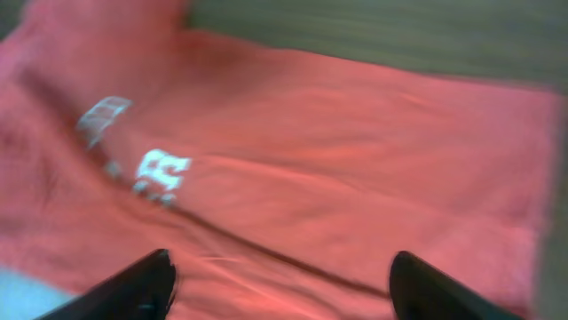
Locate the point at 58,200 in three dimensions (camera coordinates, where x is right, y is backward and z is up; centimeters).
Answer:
(-26.4, -33.7, -4.9)

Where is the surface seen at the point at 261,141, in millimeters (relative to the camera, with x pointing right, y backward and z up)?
(-22, -316, 19)

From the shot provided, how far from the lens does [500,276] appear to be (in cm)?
25.9

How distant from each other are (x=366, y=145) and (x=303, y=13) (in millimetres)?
174

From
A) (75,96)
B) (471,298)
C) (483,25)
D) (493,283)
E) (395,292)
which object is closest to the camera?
(471,298)

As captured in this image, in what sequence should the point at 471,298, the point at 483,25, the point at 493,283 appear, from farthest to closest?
the point at 483,25, the point at 493,283, the point at 471,298

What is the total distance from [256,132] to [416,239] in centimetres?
19.5

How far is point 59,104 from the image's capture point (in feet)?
1.184

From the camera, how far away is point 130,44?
14.17 inches

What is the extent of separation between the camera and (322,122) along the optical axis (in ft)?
1.018

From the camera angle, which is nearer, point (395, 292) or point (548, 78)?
point (395, 292)

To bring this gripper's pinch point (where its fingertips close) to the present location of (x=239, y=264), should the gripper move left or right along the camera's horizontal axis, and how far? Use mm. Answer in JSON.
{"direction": "left", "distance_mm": 43}

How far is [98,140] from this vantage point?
1.129ft

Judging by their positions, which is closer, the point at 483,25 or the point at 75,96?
the point at 483,25

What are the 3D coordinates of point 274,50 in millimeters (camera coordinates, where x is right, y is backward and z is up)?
(-8, -334, 126)

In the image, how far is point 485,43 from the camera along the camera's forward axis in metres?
0.302

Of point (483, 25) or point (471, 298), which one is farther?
point (483, 25)

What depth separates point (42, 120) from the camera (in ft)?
1.181

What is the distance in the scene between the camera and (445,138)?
289 millimetres

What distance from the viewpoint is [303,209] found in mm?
296

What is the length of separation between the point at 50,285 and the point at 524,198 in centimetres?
50.0

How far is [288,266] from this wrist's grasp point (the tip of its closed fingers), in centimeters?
20.6

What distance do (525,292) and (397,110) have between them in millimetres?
200

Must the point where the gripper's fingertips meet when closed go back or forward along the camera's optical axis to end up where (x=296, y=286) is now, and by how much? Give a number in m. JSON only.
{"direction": "forward", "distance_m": 0.188}

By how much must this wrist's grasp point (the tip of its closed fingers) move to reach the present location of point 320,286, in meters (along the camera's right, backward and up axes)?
(0.039, -0.185, -0.089)

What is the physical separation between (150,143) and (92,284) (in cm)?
16.5

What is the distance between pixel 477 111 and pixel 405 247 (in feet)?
0.511
